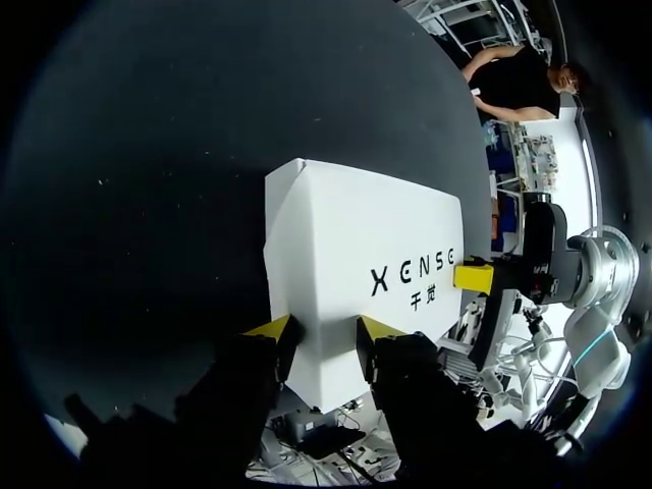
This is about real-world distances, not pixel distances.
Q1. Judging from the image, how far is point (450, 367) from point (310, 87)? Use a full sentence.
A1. The straight-line distance between point (450, 367) and point (310, 87) is 207.9 cm.

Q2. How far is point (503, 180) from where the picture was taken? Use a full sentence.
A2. The depth of point (503, 180) is 304.9 cm.

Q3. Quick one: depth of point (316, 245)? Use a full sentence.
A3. The distance between the lens and point (316, 245) is 9.7 cm.

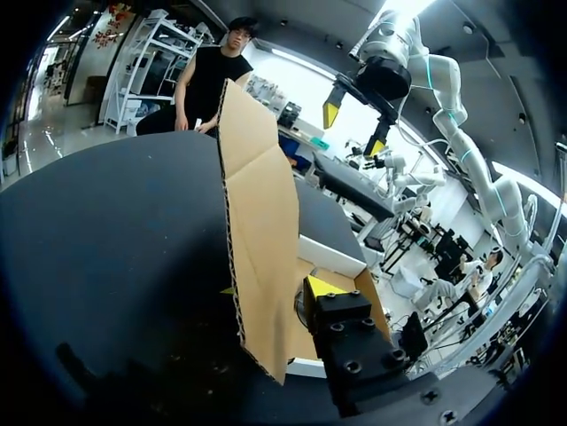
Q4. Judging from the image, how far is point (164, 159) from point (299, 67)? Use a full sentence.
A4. The straight-line distance between point (164, 159) and point (299, 67) is 501.4 cm.

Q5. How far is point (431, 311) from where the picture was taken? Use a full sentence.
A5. The depth of point (431, 311) is 170.4 cm.

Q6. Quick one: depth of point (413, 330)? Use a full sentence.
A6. The distance between the lens and point (413, 330) is 68.6 cm.

